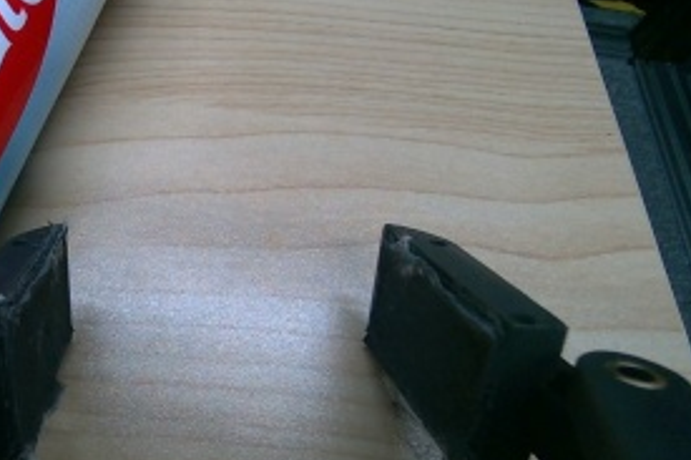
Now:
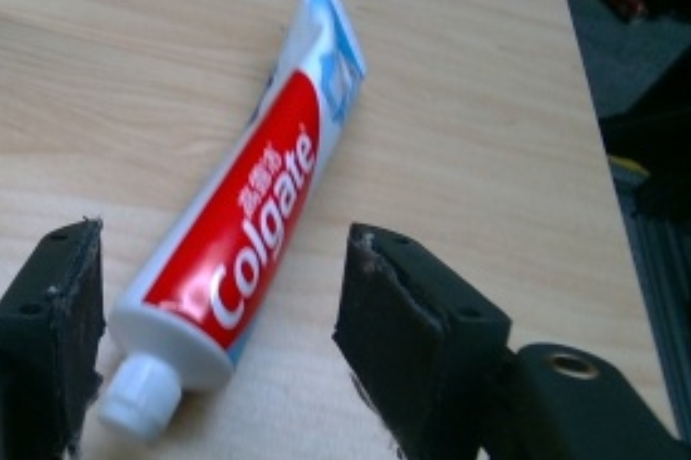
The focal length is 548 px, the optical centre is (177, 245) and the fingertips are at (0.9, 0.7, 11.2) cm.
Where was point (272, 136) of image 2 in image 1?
out of view
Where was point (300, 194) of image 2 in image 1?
[20, 40]
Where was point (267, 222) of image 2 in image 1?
out of view
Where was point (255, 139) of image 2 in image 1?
out of view
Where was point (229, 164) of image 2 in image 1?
out of view
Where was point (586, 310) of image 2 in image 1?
[532, 154]
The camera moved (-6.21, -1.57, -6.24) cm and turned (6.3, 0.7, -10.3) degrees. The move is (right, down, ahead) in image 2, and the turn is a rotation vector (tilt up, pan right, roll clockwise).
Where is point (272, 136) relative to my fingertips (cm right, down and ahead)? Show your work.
Same point in image 1: out of view, so can't triangulate
Depth ≈ 16.9 cm
Right of the camera = (x − centre x) × depth ÷ focal length = (272 − 177) × 16.9 ÷ 548 = 2.9 cm
Down from the camera = (y − centre y) × depth ÷ focal length = (136 − 245) × 16.9 ÷ 548 = -3.4 cm
From the fingertips = (right, down, depth) − fingertips = (2.9, -3.4, 16.9) − (0.9, 0.7, 11.2) = (2.0, -4.1, 5.7) cm
Would closing now pinch that exact spot? no
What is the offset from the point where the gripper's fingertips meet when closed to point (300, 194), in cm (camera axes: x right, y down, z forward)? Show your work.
Same point in image 1: (20, 40)
Lens distortion: small
Without the rotation = (20, 40) rotated by (-6.3, -0.7, 10.3) degrees = (51, 81)
Parallax in x = 51 − 300 = -249 px
Pixels from centre = 51 − 177 = -126 px
Depth = (focal length × move right − pixels from centre × move ahead) ÷ parallax = (548 × (-6.21) − (-126) × (-6.24)) ÷ (-249) = (-3403.08 − 786.24) ÷ (-249) = -4189.32 ÷ (-249) = 16.8 cm
Right of the camera = (x − centre x) × depth ÷ focal length = (300 − 177) × 16.8 ÷ 548 = 3.8 cm
Down from the camera = (y − centre y) × depth ÷ focal length = (194 − 245) × 16.8 ÷ 548 = -1.6 cm
From the fingertips = (right, down, depth) − fingertips = (3.8, -1.6, 16.8) − (0.9, 0.7, 11.2) = (2.9, -2.3, 5.6) cm
Would closing now pinch that exact spot? no
